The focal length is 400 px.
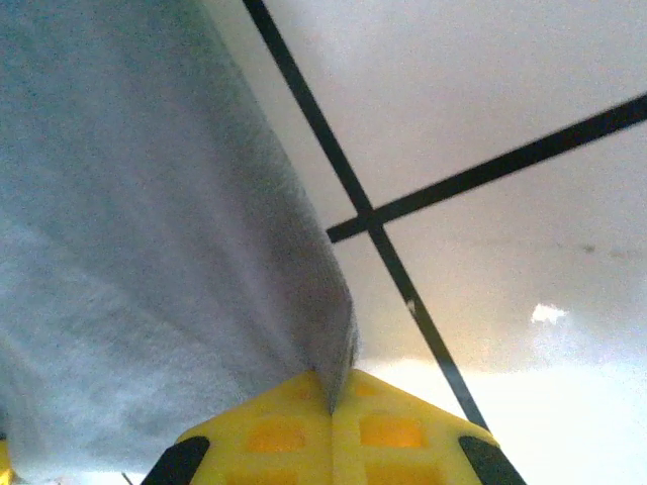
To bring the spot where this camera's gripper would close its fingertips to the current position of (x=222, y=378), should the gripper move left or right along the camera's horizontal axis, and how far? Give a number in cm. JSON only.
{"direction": "left", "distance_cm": 3.4}

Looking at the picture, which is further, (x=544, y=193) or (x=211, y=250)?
(x=211, y=250)

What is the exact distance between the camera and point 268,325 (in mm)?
108

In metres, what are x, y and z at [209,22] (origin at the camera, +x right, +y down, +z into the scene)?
(-0.023, -0.045, 0.080)

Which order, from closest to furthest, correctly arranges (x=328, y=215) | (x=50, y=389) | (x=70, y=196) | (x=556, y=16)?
(x=556, y=16) → (x=328, y=215) → (x=70, y=196) → (x=50, y=389)

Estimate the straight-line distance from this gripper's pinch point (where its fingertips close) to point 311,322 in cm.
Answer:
1.8

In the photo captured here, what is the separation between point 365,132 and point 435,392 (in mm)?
65

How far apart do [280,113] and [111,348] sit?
110 mm

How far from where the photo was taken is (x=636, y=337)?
0.073 metres

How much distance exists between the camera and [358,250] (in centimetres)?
9.0

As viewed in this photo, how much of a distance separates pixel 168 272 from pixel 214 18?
6.8cm

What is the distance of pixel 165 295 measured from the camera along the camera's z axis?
0.397ft

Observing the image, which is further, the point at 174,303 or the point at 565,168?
the point at 174,303

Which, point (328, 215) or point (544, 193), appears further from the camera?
point (328, 215)

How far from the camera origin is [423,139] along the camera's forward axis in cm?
7.4

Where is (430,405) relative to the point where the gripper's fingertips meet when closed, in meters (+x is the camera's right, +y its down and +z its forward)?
(0.018, -0.005, -0.020)

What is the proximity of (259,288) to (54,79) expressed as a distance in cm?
7.3

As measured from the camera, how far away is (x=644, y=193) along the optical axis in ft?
0.206

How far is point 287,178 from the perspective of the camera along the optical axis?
8.8 centimetres

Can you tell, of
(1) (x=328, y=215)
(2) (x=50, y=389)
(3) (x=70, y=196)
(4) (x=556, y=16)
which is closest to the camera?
(4) (x=556, y=16)

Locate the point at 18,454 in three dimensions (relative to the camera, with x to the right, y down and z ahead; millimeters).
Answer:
(-149, 102, 194)

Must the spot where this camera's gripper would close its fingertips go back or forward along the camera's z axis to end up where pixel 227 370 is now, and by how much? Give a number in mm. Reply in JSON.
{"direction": "forward", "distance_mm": 31}

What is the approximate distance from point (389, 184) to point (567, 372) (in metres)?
0.053

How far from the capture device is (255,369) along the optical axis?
119 mm

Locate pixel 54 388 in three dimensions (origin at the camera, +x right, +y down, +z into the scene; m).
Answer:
(-0.112, 0.059, 0.165)

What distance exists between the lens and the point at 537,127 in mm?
65

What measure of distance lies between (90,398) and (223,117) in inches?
5.41
